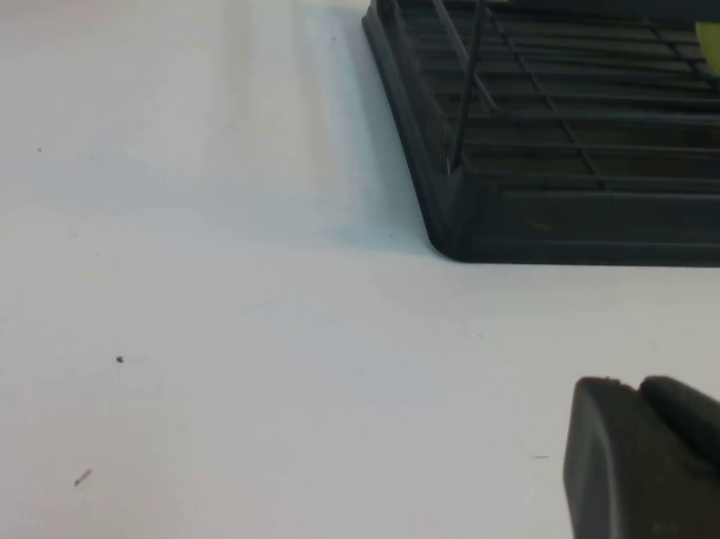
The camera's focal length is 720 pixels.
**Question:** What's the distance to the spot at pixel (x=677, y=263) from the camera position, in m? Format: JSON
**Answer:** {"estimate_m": 0.376}

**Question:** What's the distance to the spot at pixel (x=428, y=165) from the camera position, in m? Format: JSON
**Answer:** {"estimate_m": 0.395}

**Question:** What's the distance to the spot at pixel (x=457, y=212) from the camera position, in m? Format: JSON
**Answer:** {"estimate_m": 0.356}

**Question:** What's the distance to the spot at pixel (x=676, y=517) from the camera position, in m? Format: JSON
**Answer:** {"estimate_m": 0.081}

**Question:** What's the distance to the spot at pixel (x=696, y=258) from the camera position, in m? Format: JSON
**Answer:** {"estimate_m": 0.376}

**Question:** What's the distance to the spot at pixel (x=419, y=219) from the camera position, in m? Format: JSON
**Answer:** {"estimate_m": 0.390}

